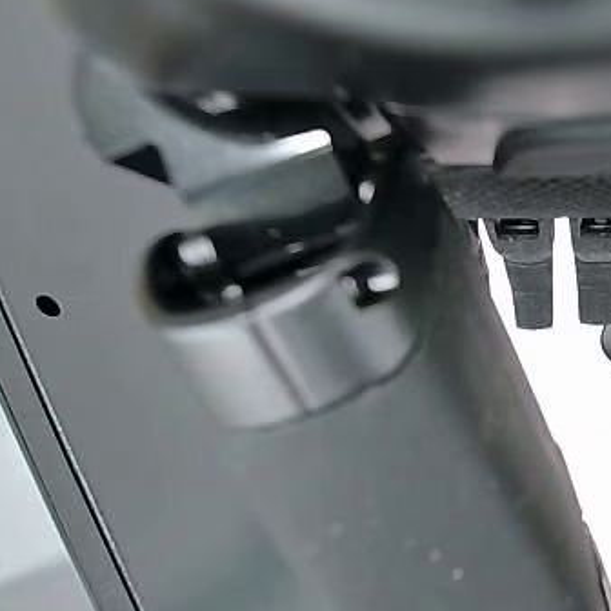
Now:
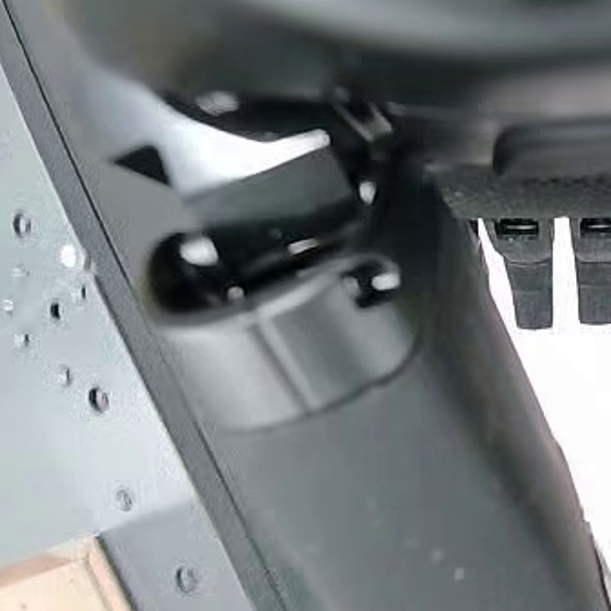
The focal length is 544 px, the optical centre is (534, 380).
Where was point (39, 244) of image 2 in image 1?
out of view
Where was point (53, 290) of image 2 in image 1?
out of view
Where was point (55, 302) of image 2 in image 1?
out of view
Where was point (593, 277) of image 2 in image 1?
on the gripper
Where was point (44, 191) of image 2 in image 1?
out of view
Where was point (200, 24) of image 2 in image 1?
on the gripper
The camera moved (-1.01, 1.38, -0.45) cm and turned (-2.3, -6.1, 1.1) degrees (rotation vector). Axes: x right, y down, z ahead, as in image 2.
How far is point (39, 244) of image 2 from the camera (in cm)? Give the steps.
In image 1: out of view, so can't triangulate
Depth by eye: about 26.3 cm
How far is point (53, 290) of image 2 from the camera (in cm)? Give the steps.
In image 1: out of view, so can't triangulate
Depth by eye: about 25.8 cm
